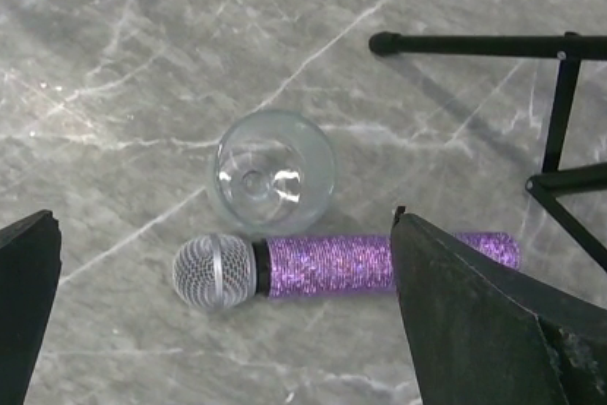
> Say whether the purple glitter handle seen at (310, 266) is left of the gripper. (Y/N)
N
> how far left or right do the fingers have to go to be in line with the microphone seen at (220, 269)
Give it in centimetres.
Left: 1 cm
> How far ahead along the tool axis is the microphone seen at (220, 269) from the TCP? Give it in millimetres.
92 mm
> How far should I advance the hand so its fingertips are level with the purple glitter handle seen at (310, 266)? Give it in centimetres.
10 cm
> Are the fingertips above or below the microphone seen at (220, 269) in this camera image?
Above
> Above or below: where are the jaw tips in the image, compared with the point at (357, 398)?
Above
